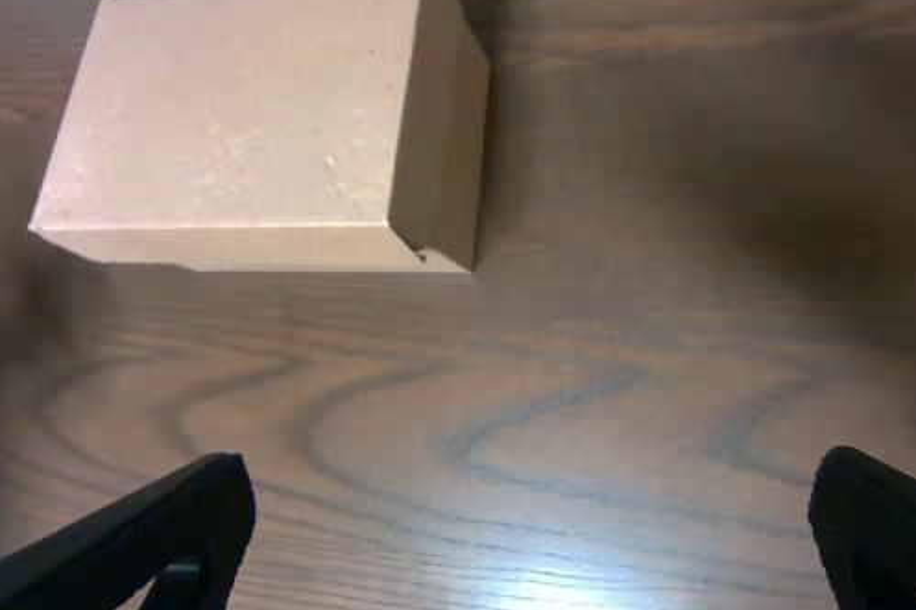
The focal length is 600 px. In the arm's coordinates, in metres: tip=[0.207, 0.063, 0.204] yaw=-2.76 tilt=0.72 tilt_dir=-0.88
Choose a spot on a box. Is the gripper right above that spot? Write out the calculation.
Box: pixel (268, 143)
Spot straight below the gripper: (637, 454)
Error right in the image ≈ -0.147 m
Error up in the image ≈ 0.133 m
Image right, in the arm's axes = (cos(yaw), sin(yaw)) = (cos(-2.76), sin(-2.76)) = (-0.928, -0.372)
Image up, in the arm's axes = (-sin(yaw), cos(yaw)) = (0.372, -0.928)
Move = error right × image right + error up × image up = -0.147 × (-0.928, -0.372) + 0.133 × (0.372, -0.928) = (0.186, -0.069) m
New position = tip + move = (0.207, 0.063) + (0.186, -0.069) = (0.393, -0.006) m
Length of the move = √(0.186² + (-0.069)²) = 0.198 m
Lined up (within 0.02 m)? 0.198 ≥ 0.02, so no
